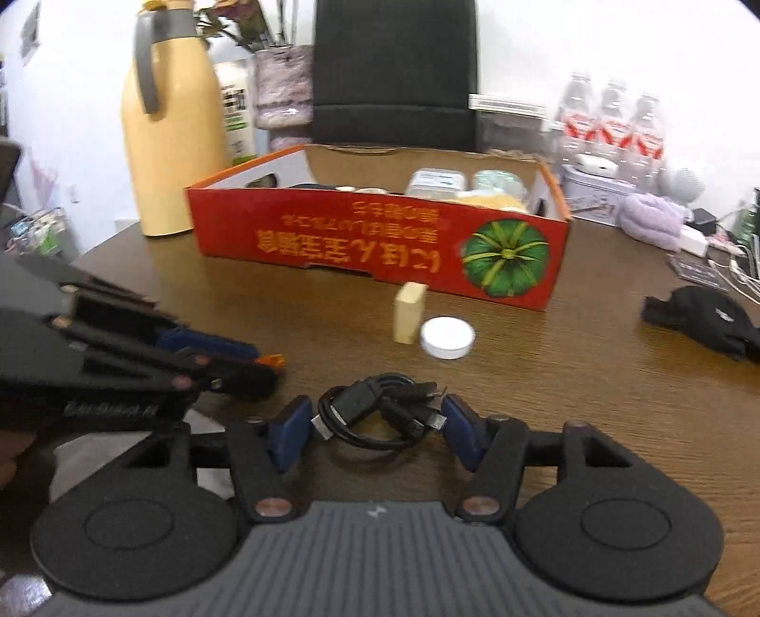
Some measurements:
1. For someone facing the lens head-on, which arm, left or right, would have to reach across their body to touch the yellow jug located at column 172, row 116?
left
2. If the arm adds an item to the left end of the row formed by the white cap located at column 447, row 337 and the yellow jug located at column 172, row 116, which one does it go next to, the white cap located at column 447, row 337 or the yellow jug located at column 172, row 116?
the yellow jug
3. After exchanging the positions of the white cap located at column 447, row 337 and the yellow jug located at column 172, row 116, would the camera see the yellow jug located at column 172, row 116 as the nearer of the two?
yes
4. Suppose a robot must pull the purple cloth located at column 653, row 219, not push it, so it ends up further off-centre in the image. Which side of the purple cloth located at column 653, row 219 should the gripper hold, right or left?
right
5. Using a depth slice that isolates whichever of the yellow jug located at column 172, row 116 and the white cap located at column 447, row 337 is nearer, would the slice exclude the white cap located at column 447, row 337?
no
